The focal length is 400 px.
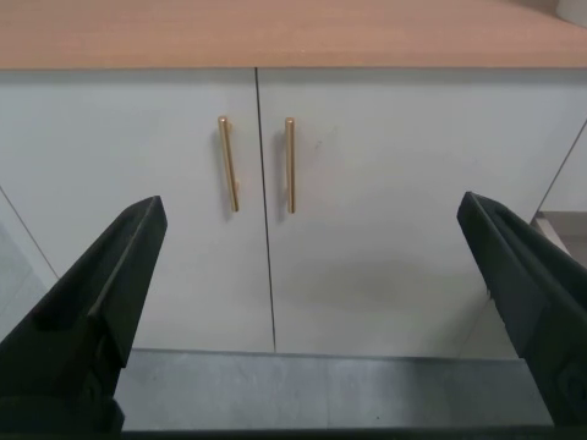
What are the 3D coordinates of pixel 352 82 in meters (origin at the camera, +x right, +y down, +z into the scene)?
(0.068, -0.159, 0.465)

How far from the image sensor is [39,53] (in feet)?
1.45

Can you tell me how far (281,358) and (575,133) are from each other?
0.81 meters

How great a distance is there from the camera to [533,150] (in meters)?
0.53

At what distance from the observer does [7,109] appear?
0.49 m

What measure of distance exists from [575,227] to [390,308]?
0.40m

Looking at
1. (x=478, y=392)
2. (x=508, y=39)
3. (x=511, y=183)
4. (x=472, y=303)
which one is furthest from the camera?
(x=478, y=392)

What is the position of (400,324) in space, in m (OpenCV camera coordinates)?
(0.224, 0.219, 0.839)

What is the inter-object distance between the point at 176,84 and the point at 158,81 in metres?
0.02

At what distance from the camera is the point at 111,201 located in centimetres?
59.9

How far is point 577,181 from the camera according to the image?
571mm

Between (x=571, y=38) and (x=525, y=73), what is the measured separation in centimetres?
8.1

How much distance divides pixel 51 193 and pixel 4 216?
0.11 meters

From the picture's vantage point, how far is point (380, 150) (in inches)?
21.03

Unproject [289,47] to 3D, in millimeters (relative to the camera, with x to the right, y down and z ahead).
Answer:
(-5, -192, 446)

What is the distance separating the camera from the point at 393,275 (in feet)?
2.37

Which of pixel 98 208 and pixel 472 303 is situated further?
pixel 472 303

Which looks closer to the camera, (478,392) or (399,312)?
(399,312)

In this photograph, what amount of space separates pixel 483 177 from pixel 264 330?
0.54 meters

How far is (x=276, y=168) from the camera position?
1.821 ft

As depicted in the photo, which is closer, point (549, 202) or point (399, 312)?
point (549, 202)

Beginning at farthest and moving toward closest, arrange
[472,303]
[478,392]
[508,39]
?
[478,392], [472,303], [508,39]

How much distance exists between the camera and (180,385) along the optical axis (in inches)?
39.12
